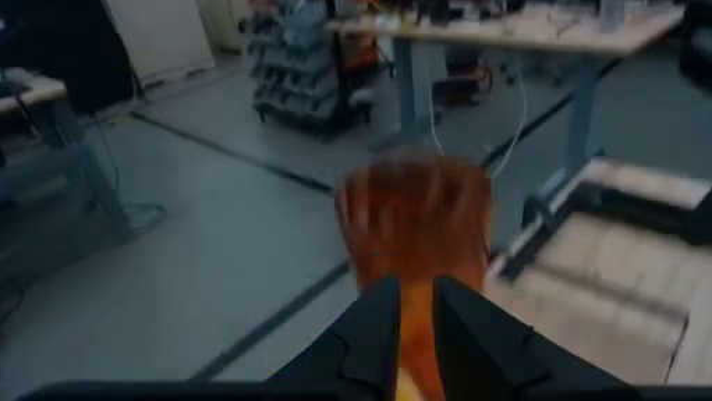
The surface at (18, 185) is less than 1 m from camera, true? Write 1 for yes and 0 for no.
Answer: 0
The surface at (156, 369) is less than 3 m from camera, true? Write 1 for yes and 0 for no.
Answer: 1
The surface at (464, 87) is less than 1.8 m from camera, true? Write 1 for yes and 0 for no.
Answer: 0
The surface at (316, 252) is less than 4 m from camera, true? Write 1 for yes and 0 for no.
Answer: 1
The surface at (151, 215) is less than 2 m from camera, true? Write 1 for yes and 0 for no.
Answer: 0
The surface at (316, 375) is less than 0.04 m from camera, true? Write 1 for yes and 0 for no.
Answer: 0
